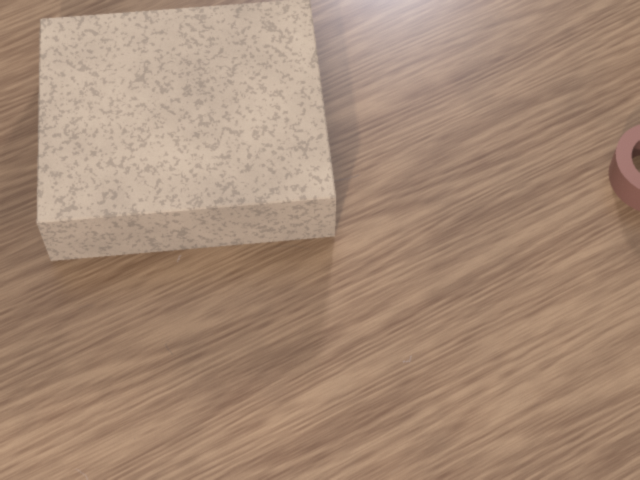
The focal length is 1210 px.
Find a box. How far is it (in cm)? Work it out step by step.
Location: (181, 130)
Endpoints: (38, 140), (325, 116)
Size in the image = √((325 − 38)² + (140 − 116)²) = 288 px
Physical size ≈ 15.4 cm
Depth = focal length × physical size ÷ size in the image = 1210 × 15.4 ÷ 288 = 64.7 cm
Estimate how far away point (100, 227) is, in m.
0.633
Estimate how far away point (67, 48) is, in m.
0.680
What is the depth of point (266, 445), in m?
0.605
